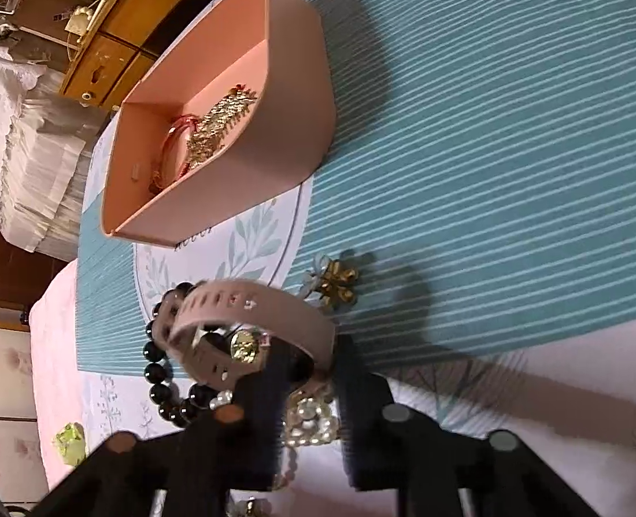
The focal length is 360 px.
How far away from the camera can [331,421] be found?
0.130 m

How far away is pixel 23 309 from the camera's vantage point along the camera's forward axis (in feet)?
8.095

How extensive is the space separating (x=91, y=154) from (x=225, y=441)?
4.684ft

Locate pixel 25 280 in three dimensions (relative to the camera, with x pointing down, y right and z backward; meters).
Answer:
(0.224, -2.813, -2.532)

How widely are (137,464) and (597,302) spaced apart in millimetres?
130

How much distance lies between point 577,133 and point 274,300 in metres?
0.115

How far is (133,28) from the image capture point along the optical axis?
0.755 metres

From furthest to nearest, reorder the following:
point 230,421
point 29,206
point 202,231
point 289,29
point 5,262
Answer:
point 5,262 > point 29,206 > point 202,231 > point 289,29 > point 230,421

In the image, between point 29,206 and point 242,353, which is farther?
point 29,206

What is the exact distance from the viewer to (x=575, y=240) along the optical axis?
3.53 inches

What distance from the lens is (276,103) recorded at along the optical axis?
0.128 meters

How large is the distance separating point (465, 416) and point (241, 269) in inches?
5.15

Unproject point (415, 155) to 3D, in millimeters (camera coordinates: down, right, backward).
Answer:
(-40, 38, -130)

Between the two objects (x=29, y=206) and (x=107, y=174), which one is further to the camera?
(x=29, y=206)

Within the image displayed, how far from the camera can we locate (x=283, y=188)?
6.60 inches

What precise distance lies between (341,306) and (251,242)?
66 millimetres

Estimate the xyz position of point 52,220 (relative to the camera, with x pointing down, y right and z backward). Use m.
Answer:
(-0.201, -1.450, -1.524)

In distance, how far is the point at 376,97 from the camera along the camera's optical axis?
14.6 cm

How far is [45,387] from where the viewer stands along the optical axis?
1155mm

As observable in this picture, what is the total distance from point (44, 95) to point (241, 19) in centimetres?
134.8

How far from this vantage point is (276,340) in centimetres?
10.6

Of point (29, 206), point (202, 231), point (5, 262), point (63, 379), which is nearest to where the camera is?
point (202, 231)
